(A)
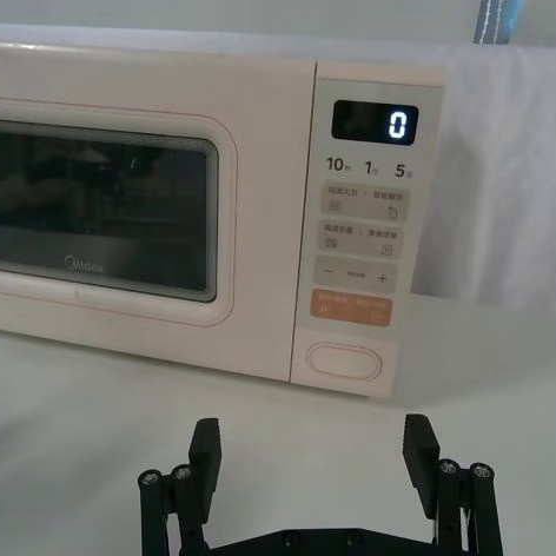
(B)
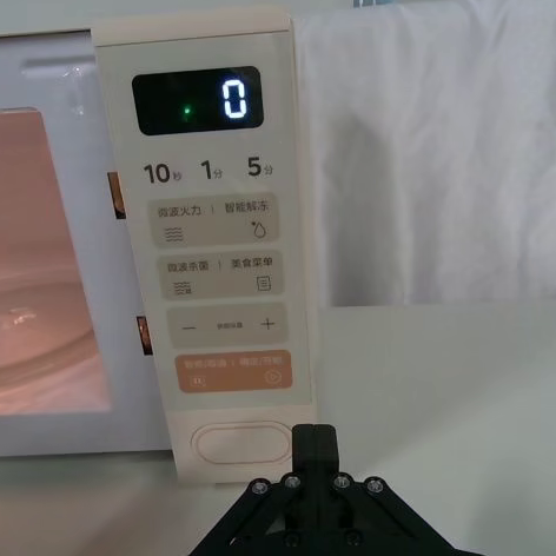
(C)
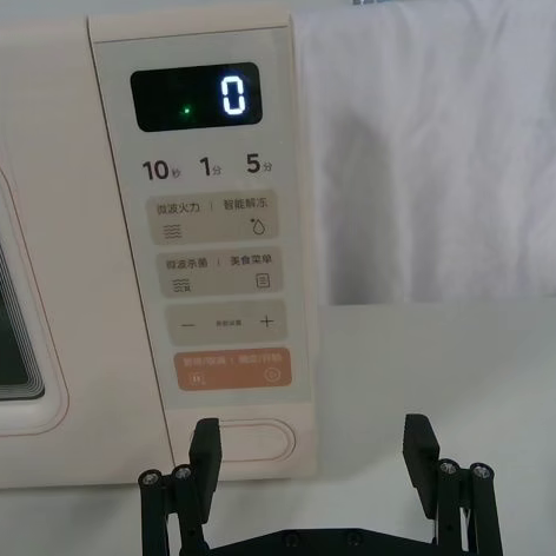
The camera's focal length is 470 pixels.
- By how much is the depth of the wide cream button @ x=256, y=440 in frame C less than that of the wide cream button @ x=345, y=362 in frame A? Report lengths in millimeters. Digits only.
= 105
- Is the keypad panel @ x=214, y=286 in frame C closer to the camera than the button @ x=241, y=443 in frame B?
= Yep.
